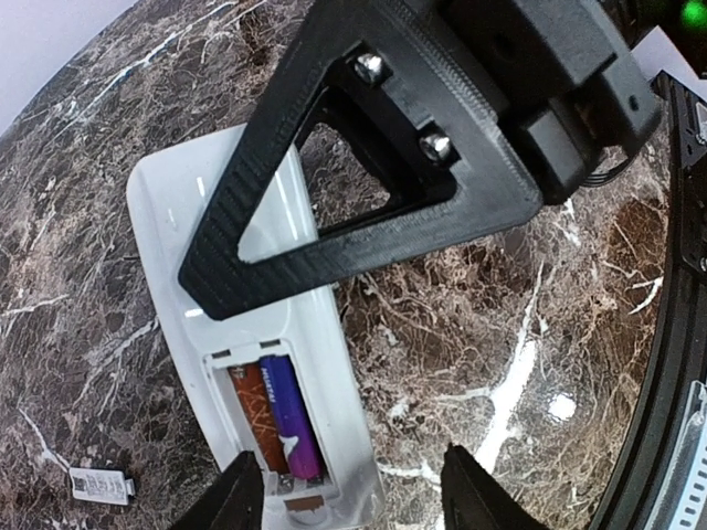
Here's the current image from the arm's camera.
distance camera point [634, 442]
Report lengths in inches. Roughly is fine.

8

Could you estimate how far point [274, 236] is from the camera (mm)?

89

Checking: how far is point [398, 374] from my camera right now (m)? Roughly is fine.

0.23

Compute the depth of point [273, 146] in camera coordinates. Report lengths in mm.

75

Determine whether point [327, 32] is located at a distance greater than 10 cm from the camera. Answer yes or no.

No

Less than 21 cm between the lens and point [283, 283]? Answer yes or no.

Yes

